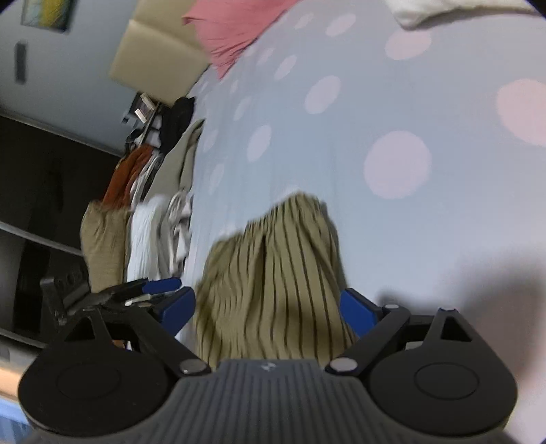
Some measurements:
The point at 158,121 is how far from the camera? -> Roughly 132.7 centimeters
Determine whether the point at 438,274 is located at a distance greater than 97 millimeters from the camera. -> Yes
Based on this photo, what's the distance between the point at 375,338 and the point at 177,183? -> Roughly 69.8 centimeters
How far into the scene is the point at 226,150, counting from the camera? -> Roughly 54.0 centimeters
